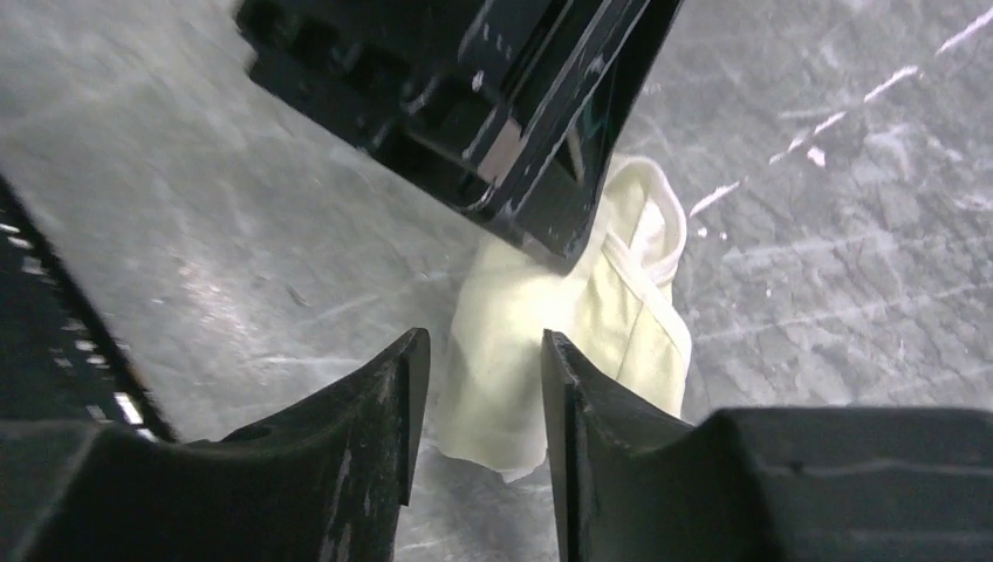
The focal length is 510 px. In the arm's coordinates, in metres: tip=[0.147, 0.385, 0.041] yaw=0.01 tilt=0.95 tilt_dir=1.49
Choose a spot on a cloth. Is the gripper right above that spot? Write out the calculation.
Cloth: pixel (604, 303)
Where the gripper would land: (483, 340)
Gap right in the image ≈ 0.042 m
Gap up in the image ≈ 0.012 m
Image right, in the arm's axes = (cos(yaw), sin(yaw)) = (cos(0.01), sin(0.01)) = (1.000, 0.010)
Image up, in the arm's axes = (-sin(yaw), cos(yaw)) = (-0.010, 1.000)
Move = gap right × image right + gap up × image up = 0.042 × (1.000, 0.010) + 0.012 × (-0.010, 1.000) = (0.042, 0.012) m
New position = tip + move = (0.147, 0.385) + (0.042, 0.012) = (0.189, 0.397) m
Length of the move = √(0.042² + 0.012²) = 0.044 m
Lined up (within 0.02 m)? 0.044 ≥ 0.02, so no
